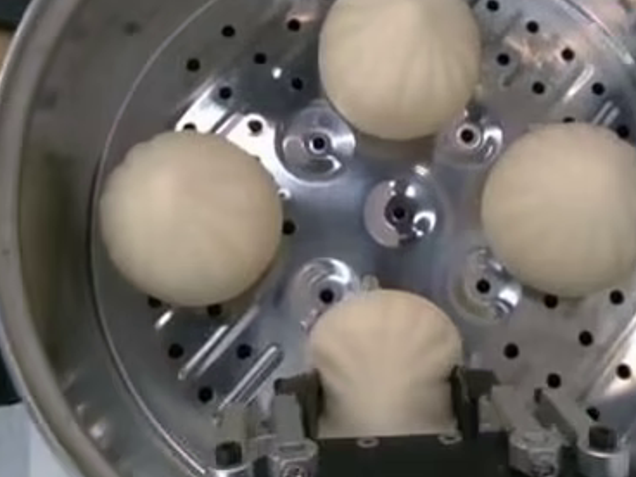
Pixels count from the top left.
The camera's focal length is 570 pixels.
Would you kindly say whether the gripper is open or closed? Open, with jaws apart
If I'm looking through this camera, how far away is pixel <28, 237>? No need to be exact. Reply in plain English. 21 cm from the camera.
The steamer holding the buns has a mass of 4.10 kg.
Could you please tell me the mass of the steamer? The steamer has a mass of 4.10 kg.
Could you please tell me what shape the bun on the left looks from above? The bun on the left looks round.
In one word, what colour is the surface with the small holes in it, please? Silver
